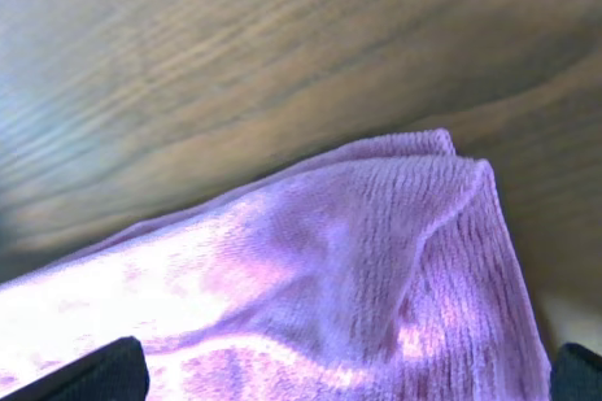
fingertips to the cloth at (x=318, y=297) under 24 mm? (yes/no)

No.

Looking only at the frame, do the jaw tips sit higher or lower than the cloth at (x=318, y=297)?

Lower.

